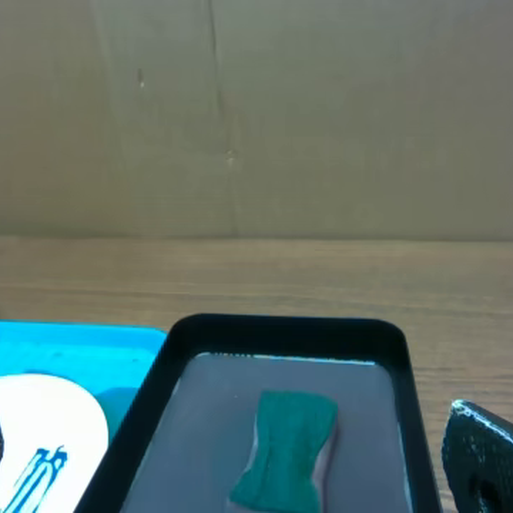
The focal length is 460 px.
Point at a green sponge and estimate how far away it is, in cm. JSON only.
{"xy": [278, 486], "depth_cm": 25.7}
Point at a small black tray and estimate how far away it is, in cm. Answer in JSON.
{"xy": [361, 341], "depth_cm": 37.4}
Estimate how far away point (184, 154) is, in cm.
62.3
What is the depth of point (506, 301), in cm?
44.4
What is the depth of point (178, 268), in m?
0.587
